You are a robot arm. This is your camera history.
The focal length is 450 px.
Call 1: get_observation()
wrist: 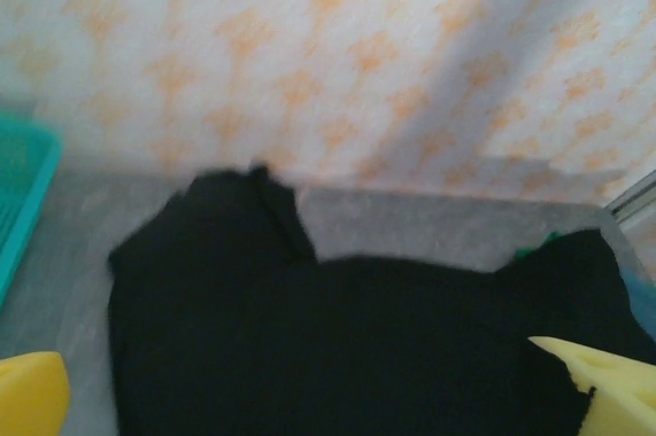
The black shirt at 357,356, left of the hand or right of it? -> Hmm, right.
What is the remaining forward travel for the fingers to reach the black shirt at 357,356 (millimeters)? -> 300 mm ahead.
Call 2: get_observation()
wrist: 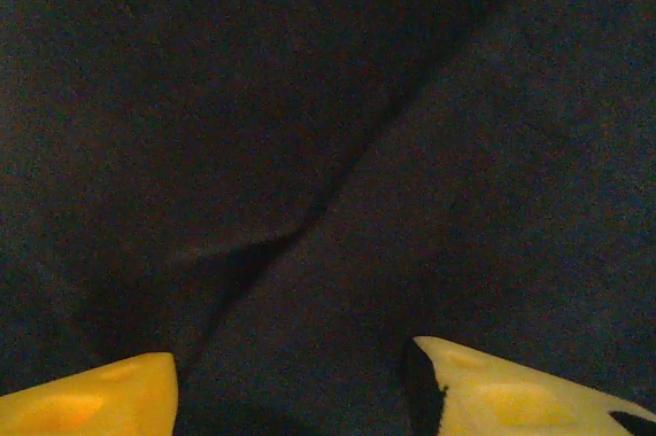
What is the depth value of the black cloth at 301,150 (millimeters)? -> Roughly 86 mm from the viewpoint.
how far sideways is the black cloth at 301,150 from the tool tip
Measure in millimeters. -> From here, 2 mm right.
